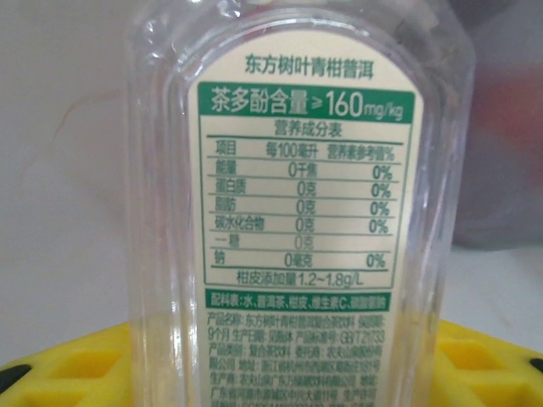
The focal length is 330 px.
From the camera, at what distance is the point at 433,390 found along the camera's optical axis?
0.061m

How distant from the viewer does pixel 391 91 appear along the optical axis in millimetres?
58

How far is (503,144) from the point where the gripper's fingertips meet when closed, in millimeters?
168

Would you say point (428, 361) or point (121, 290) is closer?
point (428, 361)

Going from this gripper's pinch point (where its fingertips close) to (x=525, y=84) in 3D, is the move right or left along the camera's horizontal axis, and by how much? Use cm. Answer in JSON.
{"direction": "right", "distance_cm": 12.0}

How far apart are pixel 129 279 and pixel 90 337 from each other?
16.3 centimetres

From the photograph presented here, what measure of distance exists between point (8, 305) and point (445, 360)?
247 millimetres

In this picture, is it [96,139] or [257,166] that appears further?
[96,139]

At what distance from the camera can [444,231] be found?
0.272 metres

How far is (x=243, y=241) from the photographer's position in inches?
2.45

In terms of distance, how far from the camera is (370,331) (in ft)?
0.209

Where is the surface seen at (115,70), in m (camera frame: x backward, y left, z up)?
(-0.264, 0.125, 0.106)

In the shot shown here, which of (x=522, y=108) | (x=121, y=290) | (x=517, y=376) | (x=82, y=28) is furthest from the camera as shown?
(x=82, y=28)

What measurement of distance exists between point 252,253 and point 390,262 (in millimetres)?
26

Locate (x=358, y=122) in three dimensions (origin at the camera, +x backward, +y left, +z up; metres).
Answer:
(-0.058, -0.015, 0.014)

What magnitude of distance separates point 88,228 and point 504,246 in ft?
1.083

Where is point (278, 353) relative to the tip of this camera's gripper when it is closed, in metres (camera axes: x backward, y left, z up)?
(0.029, 0.000, 0.006)

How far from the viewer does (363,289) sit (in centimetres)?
6.3

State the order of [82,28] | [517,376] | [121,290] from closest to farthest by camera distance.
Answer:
[517,376]
[121,290]
[82,28]

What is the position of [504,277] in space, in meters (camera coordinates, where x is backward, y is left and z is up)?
(-0.295, -0.208, -0.067)

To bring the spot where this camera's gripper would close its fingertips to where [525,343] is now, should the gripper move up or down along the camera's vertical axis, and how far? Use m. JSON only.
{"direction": "down", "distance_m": 0.085}

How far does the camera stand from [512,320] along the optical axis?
28.5cm

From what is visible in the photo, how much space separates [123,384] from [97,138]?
228mm

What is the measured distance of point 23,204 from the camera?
22.4 cm

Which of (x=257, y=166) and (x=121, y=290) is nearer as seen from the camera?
(x=257, y=166)

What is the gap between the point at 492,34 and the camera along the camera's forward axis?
0.533 feet
